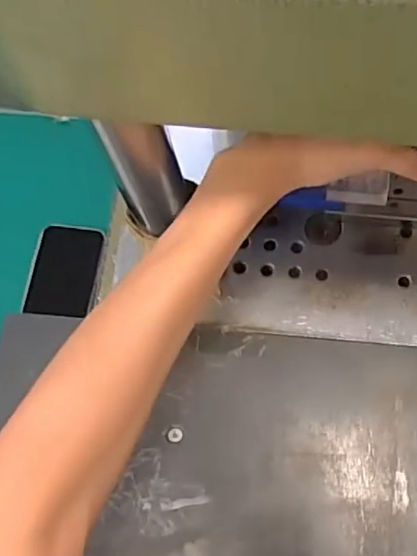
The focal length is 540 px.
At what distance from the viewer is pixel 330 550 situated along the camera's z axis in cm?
38.4

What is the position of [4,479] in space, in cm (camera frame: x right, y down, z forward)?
(-10.1, 10.3, 27.8)

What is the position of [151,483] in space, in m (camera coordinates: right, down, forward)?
(-0.047, 0.170, 0.434)

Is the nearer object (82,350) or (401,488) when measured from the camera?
(82,350)

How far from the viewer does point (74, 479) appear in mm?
282

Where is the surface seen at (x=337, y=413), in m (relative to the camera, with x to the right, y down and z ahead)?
(0.107, 0.113, 0.428)

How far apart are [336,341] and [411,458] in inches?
4.65

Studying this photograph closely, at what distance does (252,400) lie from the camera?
1.467 feet

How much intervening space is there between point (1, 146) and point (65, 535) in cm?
77.5

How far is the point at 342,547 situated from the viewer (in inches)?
15.10

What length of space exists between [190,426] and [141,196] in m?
0.185

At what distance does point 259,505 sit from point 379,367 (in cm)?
15.4

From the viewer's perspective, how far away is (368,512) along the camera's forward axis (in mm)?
392

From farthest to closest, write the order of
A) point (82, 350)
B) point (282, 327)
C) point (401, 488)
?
1. point (282, 327)
2. point (401, 488)
3. point (82, 350)

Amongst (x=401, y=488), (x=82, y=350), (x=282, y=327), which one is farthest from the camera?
(x=282, y=327)

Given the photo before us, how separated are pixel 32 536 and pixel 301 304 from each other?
0.961ft

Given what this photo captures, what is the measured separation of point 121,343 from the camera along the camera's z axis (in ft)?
1.026

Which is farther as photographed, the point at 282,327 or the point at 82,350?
the point at 282,327

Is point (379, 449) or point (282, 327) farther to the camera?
point (282, 327)

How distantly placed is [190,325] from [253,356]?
5.36 inches

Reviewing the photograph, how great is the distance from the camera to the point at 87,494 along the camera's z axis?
0.949 ft

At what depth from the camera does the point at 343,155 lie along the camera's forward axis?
0.372 metres

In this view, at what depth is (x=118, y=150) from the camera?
35.7 centimetres
